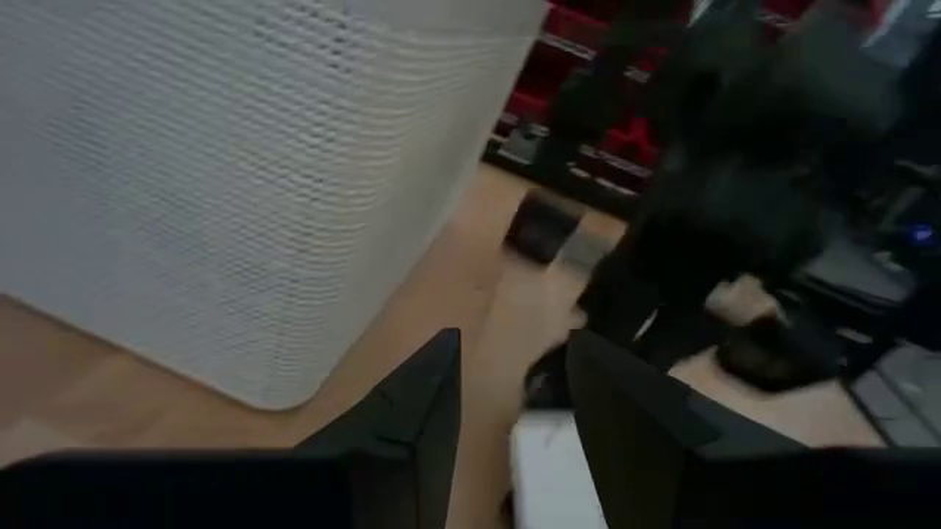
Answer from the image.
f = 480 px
**how far to the white perforated plastic bin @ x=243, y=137 from the fingertips
(in mm)**
Roughly 127 mm.

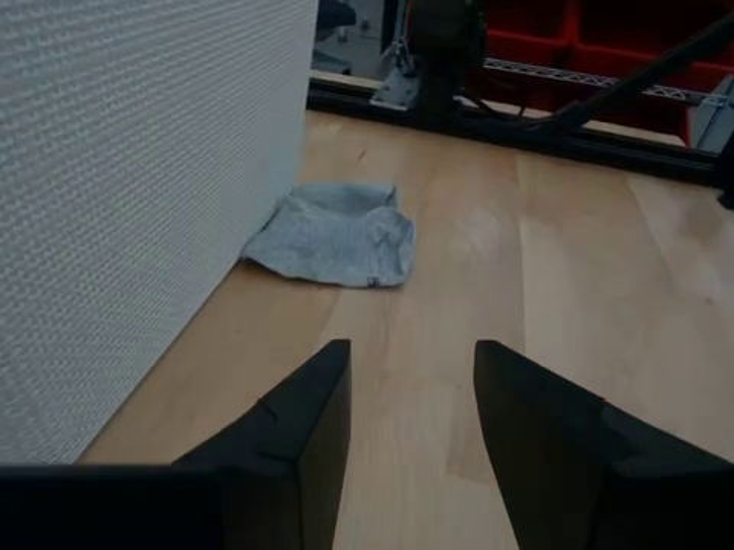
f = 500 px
**how far to the white perforated plastic bin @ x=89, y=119 from the fingertips
(in mm)**
Roughly 148 mm.

